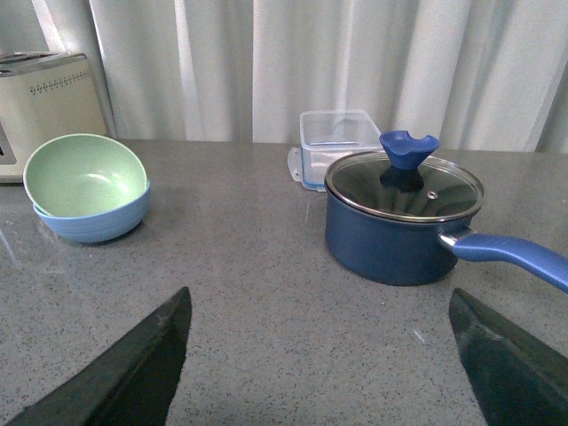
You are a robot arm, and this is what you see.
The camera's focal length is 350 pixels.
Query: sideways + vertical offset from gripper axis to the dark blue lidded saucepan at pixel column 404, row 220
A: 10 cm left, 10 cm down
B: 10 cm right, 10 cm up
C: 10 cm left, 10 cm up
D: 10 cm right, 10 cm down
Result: D
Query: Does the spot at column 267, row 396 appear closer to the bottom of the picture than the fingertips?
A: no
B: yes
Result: B
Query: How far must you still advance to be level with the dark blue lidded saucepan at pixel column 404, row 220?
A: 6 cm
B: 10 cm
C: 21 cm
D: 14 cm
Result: C
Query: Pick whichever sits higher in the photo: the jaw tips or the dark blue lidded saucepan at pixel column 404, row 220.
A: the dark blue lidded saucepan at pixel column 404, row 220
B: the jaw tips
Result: A
